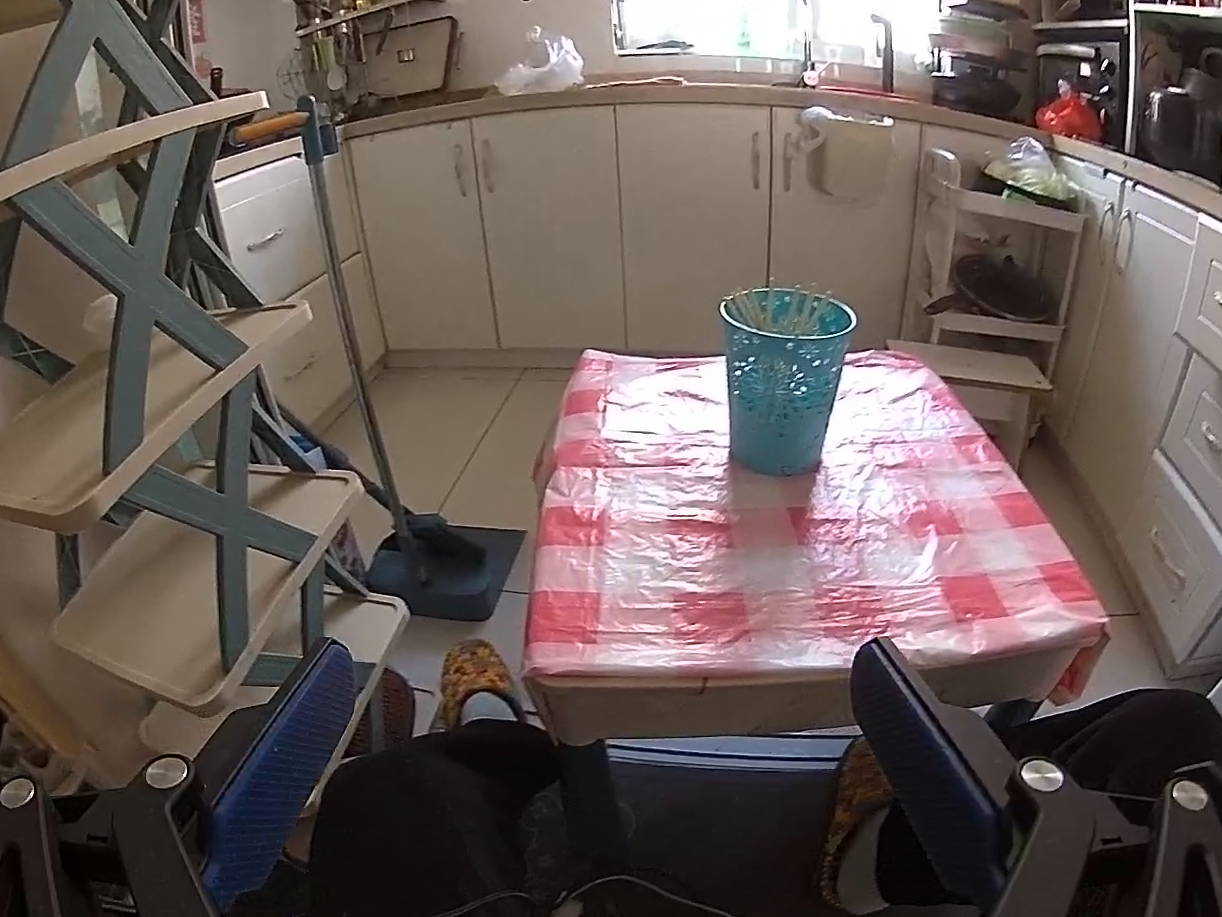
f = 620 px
Q1. How wide does the turquoise cup at column 786, row 386 measure? Reply in plain English.
A1. A grasp on the turquoise cup at column 786, row 386 requires a jaw opening of about 10.9 cm.

Q2. Need to know the nearer one: the desk at column 804, row 611 or the turquoise cup at column 786, row 386. Reply in plain English.
A2. In the depth comparison of the desk at column 804, row 611 and the turquoise cup at column 786, row 386, the closer one is the desk.

